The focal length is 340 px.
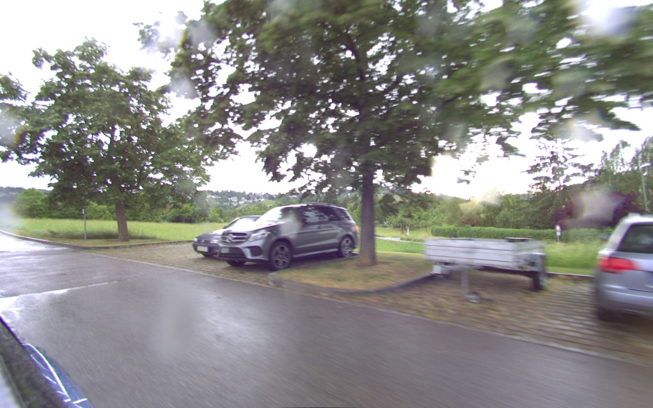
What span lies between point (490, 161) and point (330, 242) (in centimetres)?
476

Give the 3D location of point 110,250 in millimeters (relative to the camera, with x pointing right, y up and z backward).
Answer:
(-8414, -1831, -13518)

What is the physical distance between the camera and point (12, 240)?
56.9 feet

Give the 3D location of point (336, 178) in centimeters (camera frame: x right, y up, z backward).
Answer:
(46, 69, -1003)

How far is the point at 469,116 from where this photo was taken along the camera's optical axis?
4941 millimetres

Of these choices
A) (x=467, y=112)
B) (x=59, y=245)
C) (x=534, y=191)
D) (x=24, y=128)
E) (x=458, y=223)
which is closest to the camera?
(x=467, y=112)

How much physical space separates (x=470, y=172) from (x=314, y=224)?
497cm

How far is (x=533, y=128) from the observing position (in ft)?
20.5

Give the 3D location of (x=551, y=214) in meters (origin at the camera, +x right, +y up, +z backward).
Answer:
(25.54, -1.24, -37.62)

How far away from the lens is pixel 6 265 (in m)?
9.30

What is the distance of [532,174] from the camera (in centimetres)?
4172

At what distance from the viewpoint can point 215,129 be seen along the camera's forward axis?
8.61m

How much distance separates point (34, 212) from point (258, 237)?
75.1 metres

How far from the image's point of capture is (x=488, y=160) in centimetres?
1050

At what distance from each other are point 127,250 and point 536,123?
14069 mm

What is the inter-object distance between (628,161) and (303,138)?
4816cm

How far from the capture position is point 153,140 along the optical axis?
16823mm

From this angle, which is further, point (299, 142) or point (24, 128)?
point (24, 128)

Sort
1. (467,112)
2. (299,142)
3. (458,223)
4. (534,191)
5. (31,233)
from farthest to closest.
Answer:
(458,223)
(534,191)
(31,233)
(299,142)
(467,112)

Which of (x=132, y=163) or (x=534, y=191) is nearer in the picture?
(x=132, y=163)

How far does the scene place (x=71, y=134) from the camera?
1648cm

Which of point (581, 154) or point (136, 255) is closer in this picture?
point (136, 255)

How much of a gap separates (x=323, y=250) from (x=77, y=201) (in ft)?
57.6
